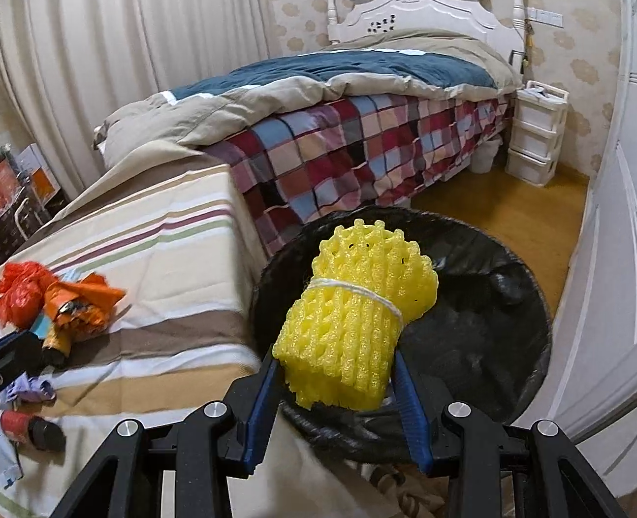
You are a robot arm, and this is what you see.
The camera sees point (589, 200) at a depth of 120 cm.
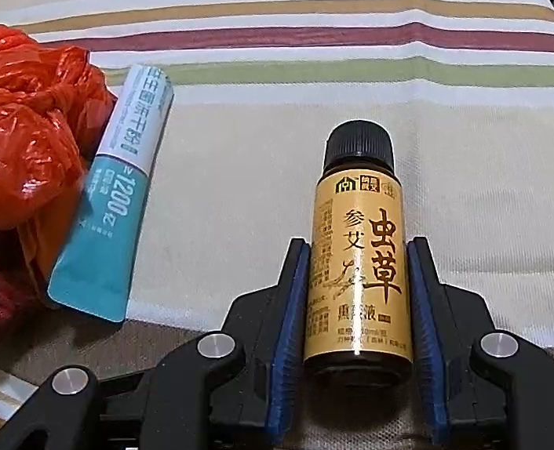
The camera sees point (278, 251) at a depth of 14 cm.
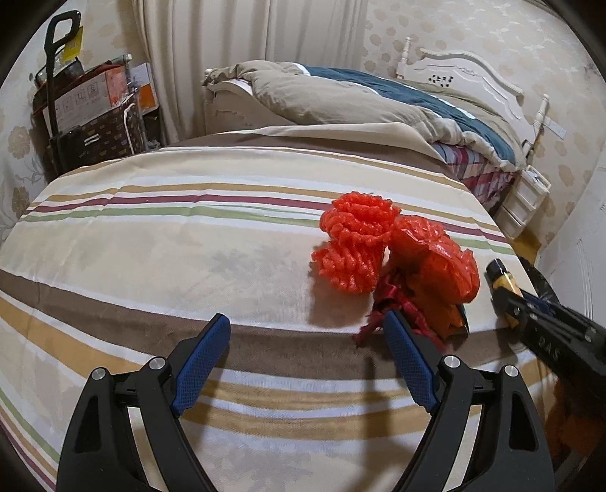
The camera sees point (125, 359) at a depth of 10 cm.
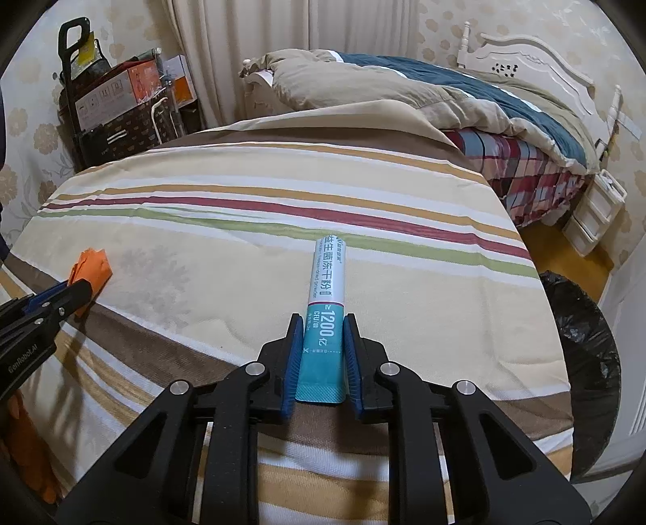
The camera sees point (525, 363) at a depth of 10 cm.
